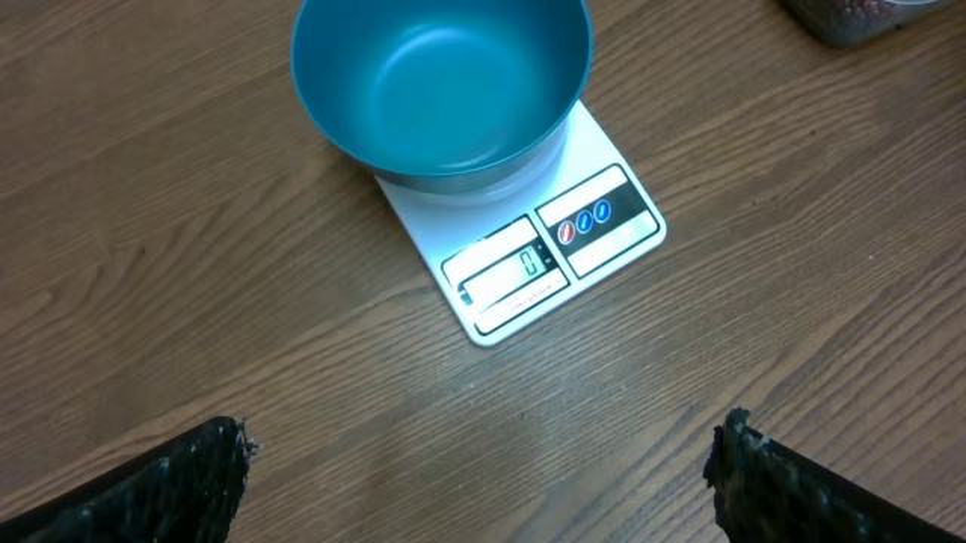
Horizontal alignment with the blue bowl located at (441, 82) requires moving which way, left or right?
Pretty sure it's left.
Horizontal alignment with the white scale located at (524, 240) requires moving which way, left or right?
Pretty sure it's right.
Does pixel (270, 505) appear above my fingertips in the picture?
No.
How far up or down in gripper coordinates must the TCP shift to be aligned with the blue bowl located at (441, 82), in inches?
It's 1.7 inches up.
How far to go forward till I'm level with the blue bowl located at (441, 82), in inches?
The blue bowl located at (441, 82): 11.2 inches.
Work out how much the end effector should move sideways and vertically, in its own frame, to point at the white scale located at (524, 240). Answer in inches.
Go 1.0 inches right and 2.0 inches down.
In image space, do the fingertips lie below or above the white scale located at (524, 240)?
The fingertips appear below the white scale located at (524, 240) in the photo.
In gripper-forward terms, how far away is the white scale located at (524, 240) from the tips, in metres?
It's 0.229 metres.
